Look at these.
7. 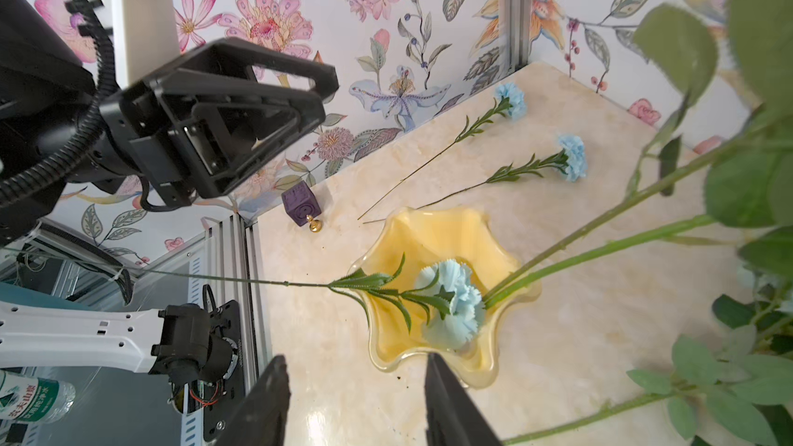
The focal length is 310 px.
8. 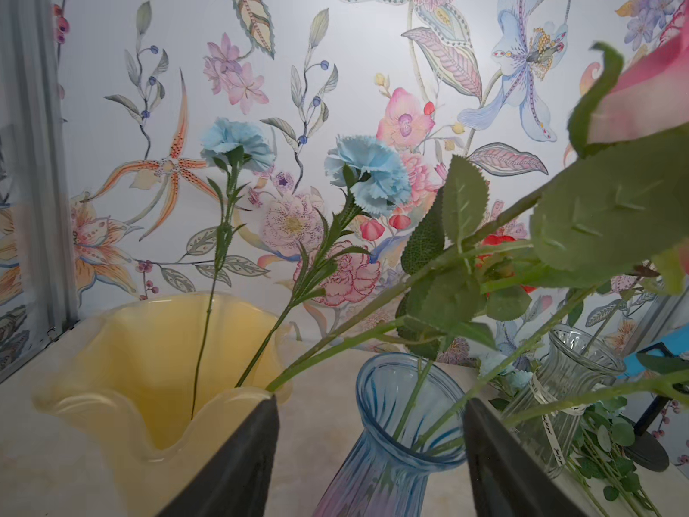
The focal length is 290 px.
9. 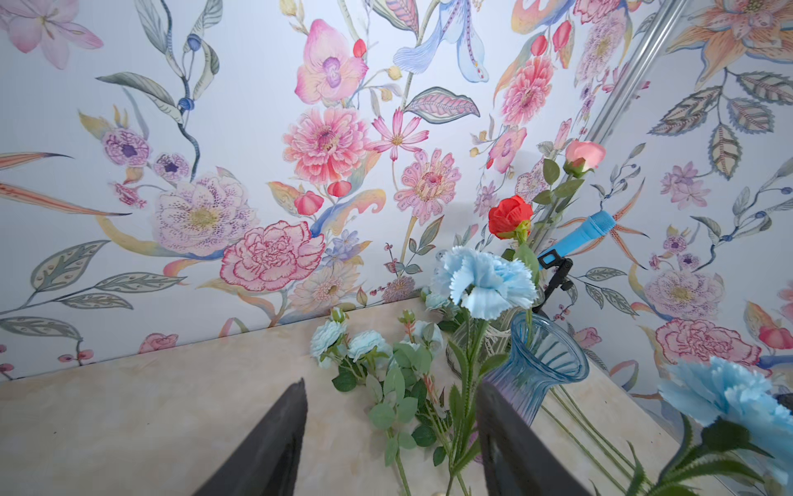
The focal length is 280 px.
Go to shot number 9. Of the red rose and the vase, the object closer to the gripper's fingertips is the vase.
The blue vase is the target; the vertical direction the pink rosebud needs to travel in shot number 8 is down.
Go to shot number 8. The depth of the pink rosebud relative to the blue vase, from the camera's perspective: farther.
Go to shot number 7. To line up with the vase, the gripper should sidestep right.
